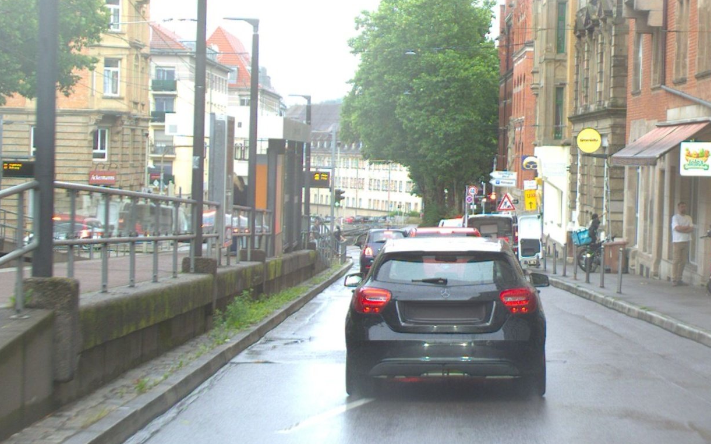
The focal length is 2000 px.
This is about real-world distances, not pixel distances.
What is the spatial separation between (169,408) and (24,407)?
119 inches

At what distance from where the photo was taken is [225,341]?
75.8 feet

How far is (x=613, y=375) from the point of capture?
64.6 ft

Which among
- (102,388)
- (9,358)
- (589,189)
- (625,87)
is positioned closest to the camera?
(9,358)

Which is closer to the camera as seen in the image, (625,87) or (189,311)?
(189,311)

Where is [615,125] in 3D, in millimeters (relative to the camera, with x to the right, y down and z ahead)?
(8617, -3194, 65962)

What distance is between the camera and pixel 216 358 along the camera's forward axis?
20038mm

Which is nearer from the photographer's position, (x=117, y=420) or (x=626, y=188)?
(x=117, y=420)

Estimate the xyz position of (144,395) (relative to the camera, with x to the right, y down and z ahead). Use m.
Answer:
(-1.64, 1.34, 15.52)

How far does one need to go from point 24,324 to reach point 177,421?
2.30 m

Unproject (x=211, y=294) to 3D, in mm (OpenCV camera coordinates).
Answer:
(-1602, 805, 22243)

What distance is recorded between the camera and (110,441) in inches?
496

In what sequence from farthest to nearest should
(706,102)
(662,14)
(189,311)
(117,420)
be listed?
(662,14)
(706,102)
(189,311)
(117,420)

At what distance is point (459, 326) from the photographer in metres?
16.6

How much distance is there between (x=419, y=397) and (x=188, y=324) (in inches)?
191

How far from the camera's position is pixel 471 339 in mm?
16486

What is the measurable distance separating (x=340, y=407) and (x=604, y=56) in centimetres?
5615

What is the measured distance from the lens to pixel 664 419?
15356mm

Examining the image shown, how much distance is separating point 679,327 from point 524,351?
1267cm

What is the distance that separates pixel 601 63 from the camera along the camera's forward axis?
234 ft

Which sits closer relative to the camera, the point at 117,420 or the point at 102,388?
the point at 117,420

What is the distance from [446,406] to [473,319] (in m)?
0.75

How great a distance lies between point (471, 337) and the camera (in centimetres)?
1664
